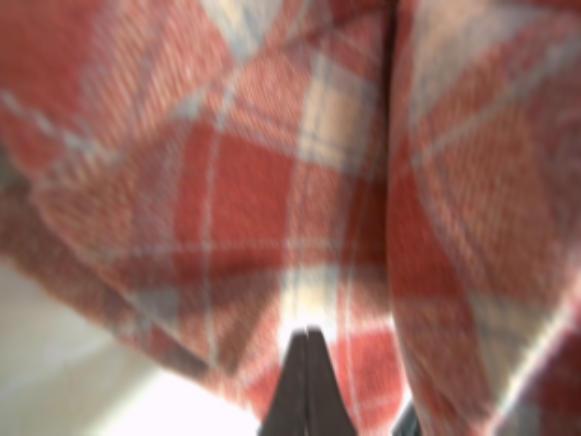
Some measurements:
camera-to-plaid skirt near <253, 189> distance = 9.2 cm.
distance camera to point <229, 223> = 8.9 cm.
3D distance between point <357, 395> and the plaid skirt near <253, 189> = 12.2 cm.
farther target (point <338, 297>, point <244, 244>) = Point <338, 297>.
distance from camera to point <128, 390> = 8.9 cm.
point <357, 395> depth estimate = 13.5 cm.
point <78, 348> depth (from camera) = 7.9 cm.
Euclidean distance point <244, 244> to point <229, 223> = 1.0 cm.
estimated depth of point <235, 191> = 8.7 cm.
